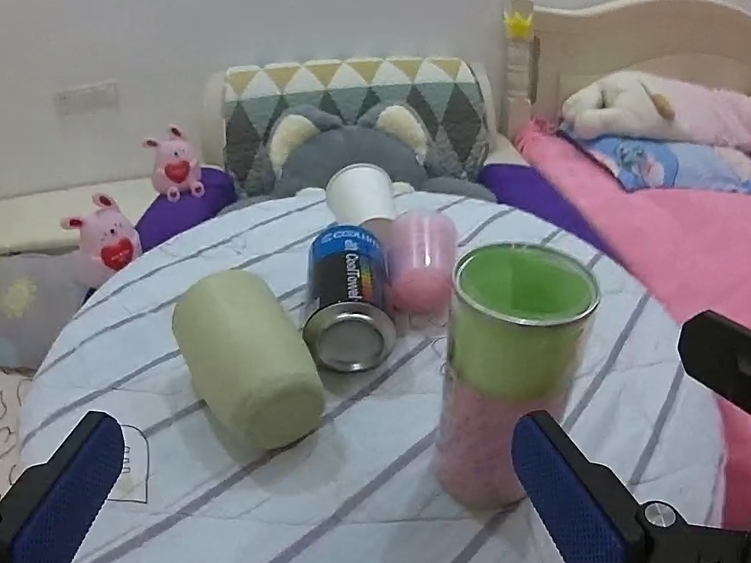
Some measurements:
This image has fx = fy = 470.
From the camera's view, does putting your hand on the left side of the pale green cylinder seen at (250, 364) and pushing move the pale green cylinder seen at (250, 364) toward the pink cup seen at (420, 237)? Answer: Yes
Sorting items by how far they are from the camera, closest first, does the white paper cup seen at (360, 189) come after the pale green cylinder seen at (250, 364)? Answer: Yes
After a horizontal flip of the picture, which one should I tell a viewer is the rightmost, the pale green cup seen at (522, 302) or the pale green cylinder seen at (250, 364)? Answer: The pale green cylinder
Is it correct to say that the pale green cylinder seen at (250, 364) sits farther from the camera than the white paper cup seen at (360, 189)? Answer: No
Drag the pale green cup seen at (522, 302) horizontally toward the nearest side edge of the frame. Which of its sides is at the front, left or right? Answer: Right
